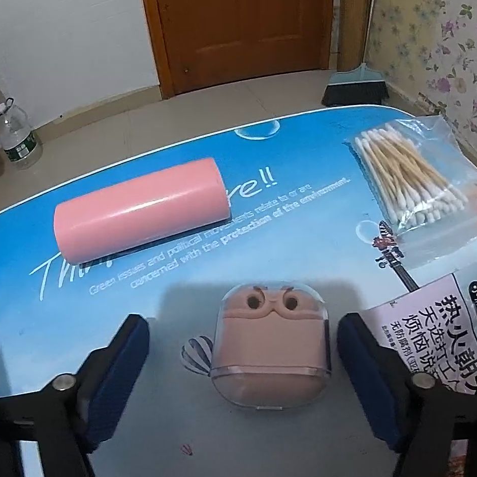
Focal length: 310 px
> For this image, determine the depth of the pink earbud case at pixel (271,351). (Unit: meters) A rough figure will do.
0.09
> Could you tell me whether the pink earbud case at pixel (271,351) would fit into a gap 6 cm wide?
Yes.
